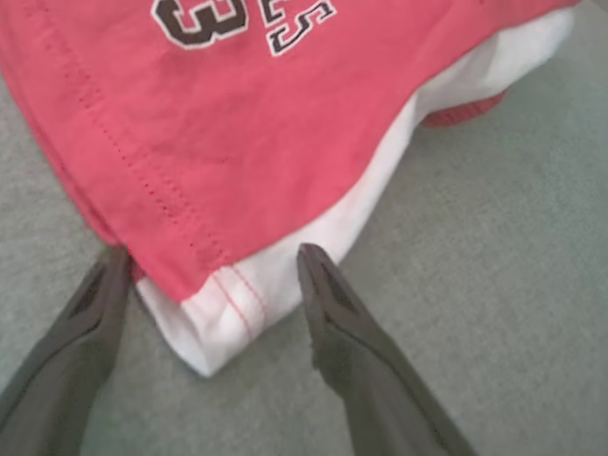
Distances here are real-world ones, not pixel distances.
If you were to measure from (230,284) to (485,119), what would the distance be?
0.505ft

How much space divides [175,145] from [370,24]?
0.076 metres

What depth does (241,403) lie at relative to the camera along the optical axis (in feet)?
0.314

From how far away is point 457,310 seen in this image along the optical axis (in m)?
0.142

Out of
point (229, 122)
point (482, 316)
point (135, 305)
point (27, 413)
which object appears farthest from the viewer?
point (482, 316)

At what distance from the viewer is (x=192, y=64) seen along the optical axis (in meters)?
0.113

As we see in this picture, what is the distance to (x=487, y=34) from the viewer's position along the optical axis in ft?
0.440

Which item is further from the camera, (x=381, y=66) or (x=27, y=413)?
(x=381, y=66)

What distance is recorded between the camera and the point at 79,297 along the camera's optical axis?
7.8 centimetres

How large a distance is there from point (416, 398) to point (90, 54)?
0.350ft

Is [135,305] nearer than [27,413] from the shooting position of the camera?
No

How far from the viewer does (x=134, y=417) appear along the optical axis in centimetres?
8.3

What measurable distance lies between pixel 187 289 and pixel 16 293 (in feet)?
0.121

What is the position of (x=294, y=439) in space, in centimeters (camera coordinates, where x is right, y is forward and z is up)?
(-0.2, 9.9, -4.8)

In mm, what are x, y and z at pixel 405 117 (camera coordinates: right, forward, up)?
(27, 125, 30)

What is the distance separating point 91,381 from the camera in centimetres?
7.1

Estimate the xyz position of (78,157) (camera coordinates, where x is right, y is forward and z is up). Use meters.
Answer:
(-0.055, 0.096, 0.017)

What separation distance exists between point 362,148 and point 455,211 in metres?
0.057

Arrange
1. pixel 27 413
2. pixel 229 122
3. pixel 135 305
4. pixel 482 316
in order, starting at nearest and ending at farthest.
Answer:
pixel 27 413, pixel 135 305, pixel 229 122, pixel 482 316

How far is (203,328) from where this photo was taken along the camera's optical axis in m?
0.091

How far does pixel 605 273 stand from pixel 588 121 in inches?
3.94

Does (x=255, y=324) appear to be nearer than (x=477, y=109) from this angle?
Yes

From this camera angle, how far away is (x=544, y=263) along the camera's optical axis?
0.577 ft
